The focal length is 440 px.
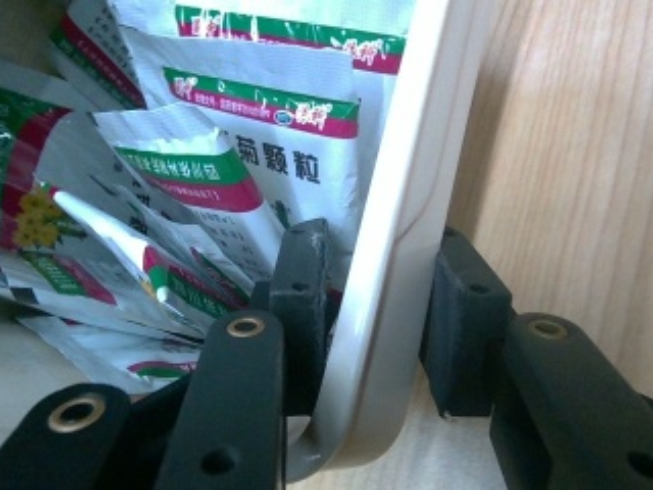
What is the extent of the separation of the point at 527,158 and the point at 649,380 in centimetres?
6.3

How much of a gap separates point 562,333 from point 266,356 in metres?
0.046

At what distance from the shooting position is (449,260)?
83 millimetres

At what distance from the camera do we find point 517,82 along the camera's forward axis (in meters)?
0.132

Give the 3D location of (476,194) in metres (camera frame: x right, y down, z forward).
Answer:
(0.044, -0.015, 0.131)

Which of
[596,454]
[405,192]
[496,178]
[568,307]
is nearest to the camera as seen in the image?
[596,454]

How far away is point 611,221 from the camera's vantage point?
10.4 centimetres

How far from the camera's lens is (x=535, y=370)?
61 mm

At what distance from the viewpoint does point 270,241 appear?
124mm

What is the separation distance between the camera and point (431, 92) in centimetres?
7.7

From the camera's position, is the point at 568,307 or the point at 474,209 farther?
the point at 474,209

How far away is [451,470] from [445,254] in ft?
0.207

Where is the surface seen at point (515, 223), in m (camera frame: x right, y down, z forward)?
(0.051, -0.006, 0.120)

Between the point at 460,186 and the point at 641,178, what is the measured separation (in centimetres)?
4.7

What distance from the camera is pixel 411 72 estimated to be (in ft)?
0.255

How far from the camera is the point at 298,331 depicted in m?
0.078

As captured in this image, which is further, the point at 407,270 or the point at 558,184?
the point at 558,184

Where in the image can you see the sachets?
[233, 174]
